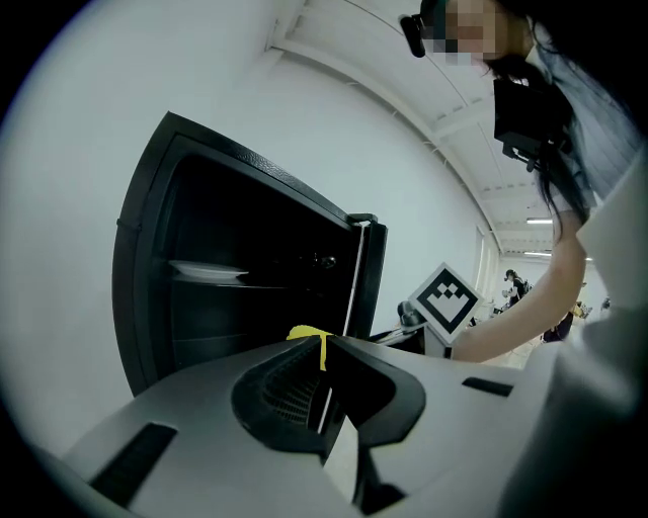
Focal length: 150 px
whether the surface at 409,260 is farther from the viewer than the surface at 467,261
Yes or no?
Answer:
no
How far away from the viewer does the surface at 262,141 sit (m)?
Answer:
0.79 meters
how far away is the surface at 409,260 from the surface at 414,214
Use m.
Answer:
0.47 meters
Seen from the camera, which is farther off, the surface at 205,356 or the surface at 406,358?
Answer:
the surface at 205,356
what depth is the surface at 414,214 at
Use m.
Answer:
1.38 meters
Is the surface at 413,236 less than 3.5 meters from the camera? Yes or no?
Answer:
yes
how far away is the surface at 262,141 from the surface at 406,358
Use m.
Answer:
1.16 meters
